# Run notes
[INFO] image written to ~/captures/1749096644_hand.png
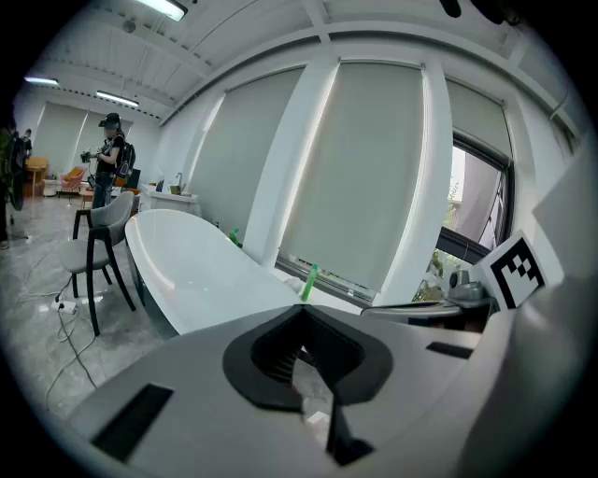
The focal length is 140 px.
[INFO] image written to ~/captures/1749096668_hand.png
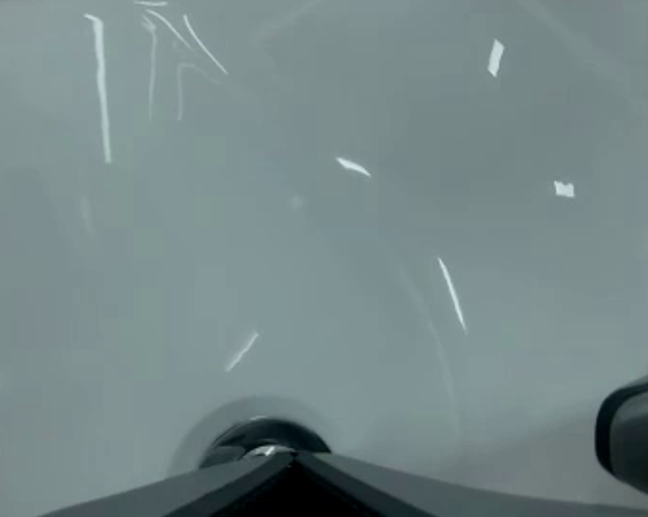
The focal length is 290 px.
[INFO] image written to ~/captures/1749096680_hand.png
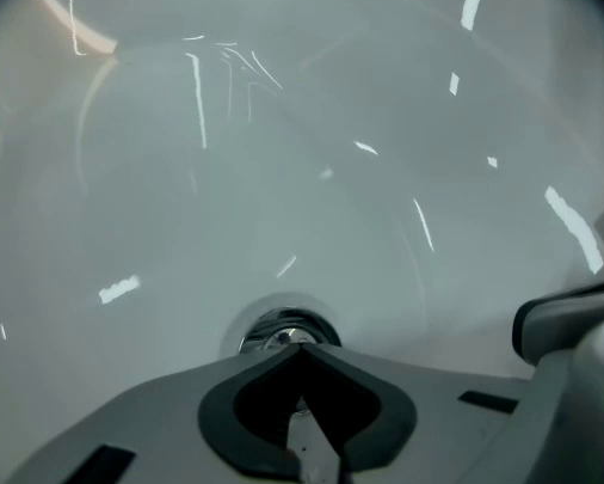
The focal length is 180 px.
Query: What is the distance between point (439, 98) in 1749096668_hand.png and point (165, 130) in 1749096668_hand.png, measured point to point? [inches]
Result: About 7.1 inches apart.
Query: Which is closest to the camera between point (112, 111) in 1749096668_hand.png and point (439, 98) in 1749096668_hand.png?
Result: It looks like point (112, 111) in 1749096668_hand.png is nearer.
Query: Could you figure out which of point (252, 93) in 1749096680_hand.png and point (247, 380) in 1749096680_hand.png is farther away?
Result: Point (252, 93) in 1749096680_hand.png is the more distant one.
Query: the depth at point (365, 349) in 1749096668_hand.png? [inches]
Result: The camera is 5.6 inches from point (365, 349) in 1749096668_hand.png.
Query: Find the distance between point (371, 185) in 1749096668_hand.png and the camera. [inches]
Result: I'd estimate 7.5 inches.
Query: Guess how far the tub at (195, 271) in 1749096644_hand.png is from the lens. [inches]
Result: The depth is 38.0 inches.
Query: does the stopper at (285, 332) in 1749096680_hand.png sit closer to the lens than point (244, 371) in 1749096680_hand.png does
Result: no
